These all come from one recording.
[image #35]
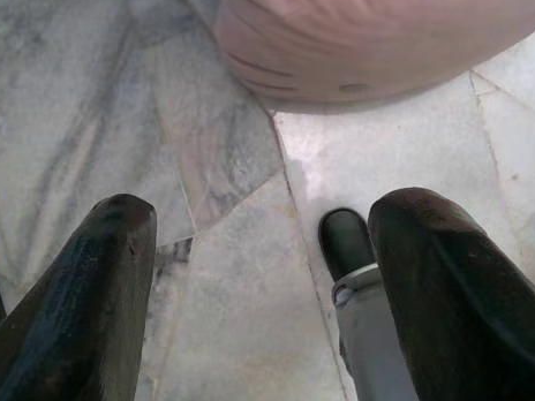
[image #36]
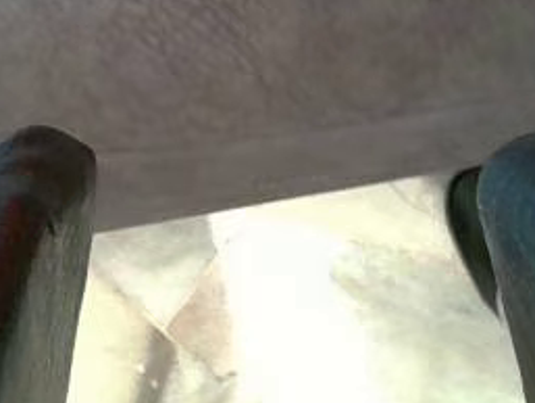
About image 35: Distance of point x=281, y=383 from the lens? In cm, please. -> 65.9 cm
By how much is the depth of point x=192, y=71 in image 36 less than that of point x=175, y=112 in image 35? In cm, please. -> 41.5 cm
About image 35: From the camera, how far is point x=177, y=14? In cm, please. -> 63.7 cm
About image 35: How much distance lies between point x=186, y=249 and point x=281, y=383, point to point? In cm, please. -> 22.4 cm
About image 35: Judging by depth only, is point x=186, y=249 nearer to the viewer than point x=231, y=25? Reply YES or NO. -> NO
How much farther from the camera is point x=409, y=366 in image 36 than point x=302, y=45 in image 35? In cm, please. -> 27.3 cm
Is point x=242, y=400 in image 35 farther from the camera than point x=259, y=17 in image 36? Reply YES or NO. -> YES
